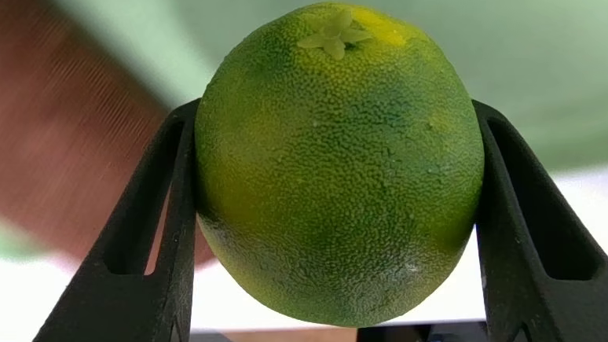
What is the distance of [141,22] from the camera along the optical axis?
0.568ft

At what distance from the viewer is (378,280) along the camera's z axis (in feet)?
0.317

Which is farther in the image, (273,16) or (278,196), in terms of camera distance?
(273,16)

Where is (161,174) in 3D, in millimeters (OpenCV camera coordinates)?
(-30, 1, 108)

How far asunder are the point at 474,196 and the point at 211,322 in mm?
328

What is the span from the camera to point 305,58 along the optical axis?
0.094 m

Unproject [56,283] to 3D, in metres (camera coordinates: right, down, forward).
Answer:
(-0.191, 0.087, 0.390)

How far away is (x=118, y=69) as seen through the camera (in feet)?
0.527

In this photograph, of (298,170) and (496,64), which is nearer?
(298,170)

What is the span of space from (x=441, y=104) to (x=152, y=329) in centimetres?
6.3

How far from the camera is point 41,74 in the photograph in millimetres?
144

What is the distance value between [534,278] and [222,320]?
1.077 ft

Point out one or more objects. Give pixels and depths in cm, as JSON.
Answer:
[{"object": "fruit", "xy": [339, 165], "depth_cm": 9.0}]

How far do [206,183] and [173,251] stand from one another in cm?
2.1

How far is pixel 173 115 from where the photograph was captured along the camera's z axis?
12.0cm

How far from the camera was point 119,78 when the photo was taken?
0.526ft

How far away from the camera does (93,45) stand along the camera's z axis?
155 millimetres

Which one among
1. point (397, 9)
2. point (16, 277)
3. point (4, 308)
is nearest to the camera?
point (397, 9)
